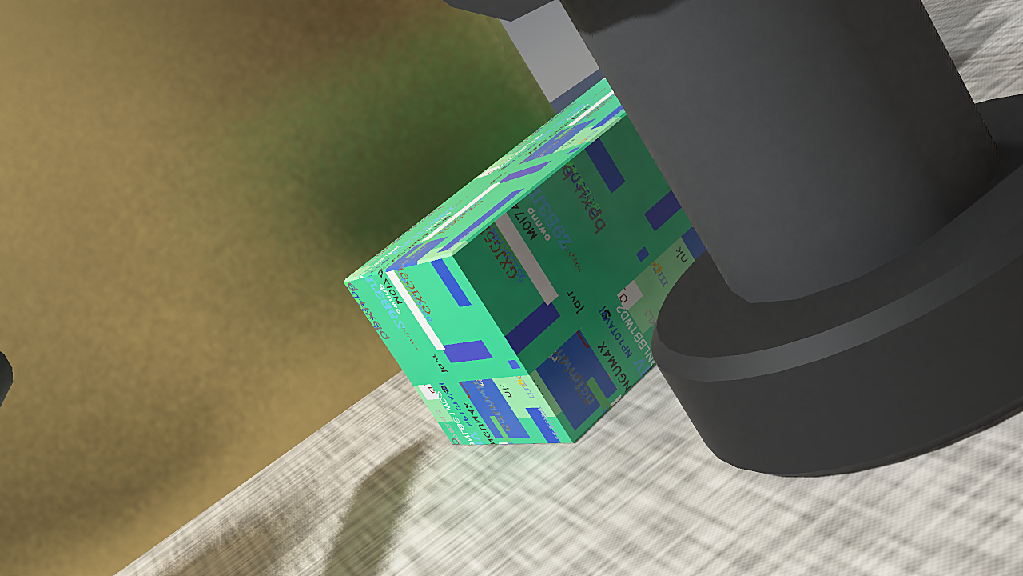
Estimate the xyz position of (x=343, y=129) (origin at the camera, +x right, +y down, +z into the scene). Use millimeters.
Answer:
(-73, -69, 587)

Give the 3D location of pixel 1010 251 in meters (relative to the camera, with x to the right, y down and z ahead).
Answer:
(0.104, -0.008, 0.281)

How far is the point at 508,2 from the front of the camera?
0.302 meters

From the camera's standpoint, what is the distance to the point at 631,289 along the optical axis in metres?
0.431

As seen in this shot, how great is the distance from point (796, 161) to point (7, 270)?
1.208 feet

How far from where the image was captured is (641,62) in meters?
0.306

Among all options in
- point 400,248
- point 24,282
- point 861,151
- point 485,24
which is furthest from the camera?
point 485,24

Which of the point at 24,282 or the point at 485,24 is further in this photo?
the point at 485,24

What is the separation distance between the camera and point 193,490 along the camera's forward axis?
580 mm

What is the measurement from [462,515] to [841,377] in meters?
0.159

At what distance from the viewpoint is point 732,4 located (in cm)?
29.0

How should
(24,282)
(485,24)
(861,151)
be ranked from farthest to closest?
(485,24), (24,282), (861,151)

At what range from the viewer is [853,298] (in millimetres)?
298

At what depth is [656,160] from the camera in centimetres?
33.4

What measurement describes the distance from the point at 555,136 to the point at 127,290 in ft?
0.679

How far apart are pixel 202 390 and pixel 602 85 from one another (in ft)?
0.708

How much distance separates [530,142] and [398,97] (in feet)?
0.394

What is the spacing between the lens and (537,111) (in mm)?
612

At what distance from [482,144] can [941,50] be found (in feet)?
1.032

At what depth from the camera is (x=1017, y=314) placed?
0.282 metres

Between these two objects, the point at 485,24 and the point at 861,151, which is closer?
the point at 861,151

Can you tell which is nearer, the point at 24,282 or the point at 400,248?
the point at 400,248

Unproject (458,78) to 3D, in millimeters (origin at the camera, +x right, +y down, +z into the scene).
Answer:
(-24, -93, 600)
